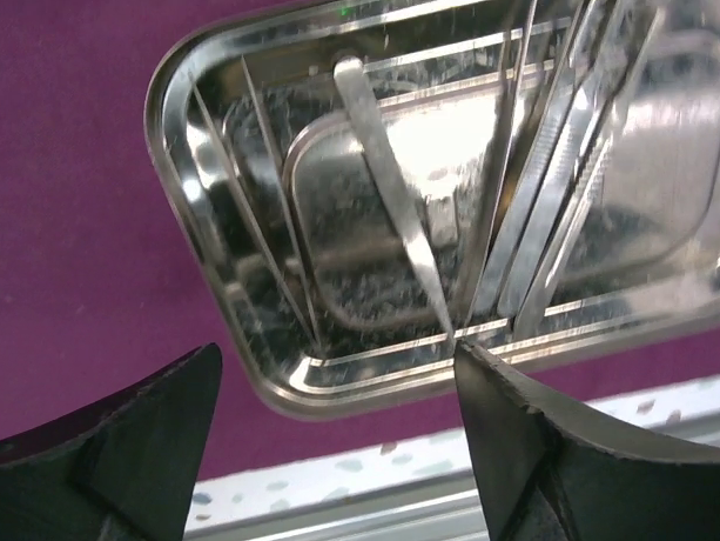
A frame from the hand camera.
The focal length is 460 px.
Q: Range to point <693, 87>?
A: About 16.5 cm
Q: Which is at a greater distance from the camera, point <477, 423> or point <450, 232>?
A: Point <450, 232>
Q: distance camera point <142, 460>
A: About 9.2 cm
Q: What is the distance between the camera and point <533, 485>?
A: About 8.4 cm
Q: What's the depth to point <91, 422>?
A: About 8.5 cm
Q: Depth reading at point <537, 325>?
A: About 20.8 cm
